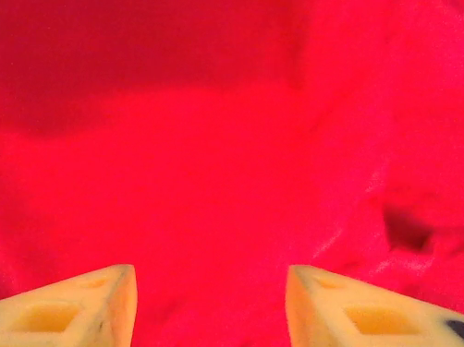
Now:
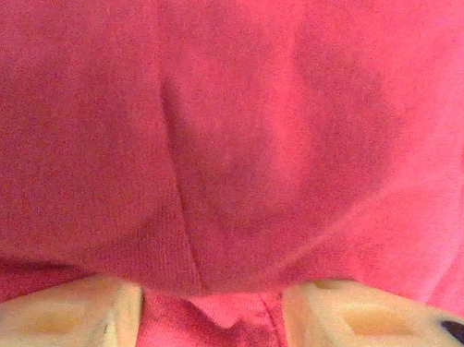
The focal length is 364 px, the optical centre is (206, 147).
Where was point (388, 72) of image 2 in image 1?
out of view
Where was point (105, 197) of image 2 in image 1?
out of view
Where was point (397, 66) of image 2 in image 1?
out of view
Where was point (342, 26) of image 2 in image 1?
out of view
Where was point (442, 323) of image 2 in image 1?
on the gripper
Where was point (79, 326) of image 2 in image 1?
on the gripper
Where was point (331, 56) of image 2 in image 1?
out of view
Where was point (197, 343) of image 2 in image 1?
out of view
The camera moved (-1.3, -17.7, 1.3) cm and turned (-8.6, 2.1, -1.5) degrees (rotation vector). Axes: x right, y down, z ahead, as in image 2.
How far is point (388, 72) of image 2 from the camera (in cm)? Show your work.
In image 1: out of view, so can't triangulate
Depth ≈ 7.7 cm
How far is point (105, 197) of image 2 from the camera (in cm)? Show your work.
In image 1: out of view, so can't triangulate
Depth ≈ 7.3 cm
